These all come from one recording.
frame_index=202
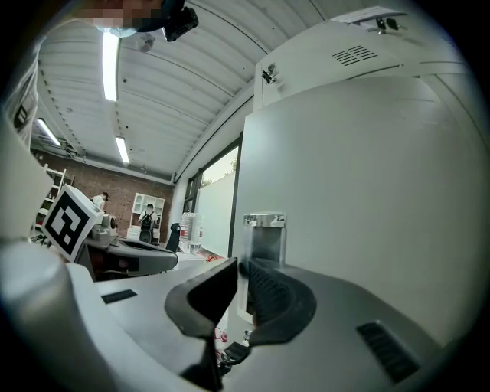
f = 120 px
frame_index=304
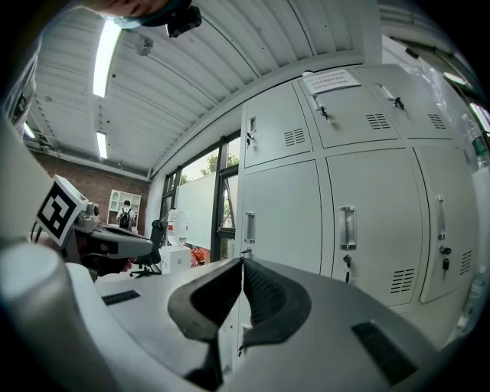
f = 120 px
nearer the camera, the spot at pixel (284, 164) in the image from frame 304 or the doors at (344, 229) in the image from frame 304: the doors at (344, 229) in the image from frame 304
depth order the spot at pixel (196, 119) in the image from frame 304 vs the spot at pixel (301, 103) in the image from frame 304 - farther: the spot at pixel (196, 119) in the image from frame 304
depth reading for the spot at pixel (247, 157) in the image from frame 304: 0.5 meters
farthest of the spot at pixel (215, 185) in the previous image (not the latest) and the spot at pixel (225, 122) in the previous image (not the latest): the spot at pixel (215, 185) in the previous image (not the latest)
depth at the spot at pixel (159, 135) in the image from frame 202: 1.9 meters
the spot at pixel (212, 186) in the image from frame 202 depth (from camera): 2.2 meters
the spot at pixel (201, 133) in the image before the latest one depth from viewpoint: 2.0 meters
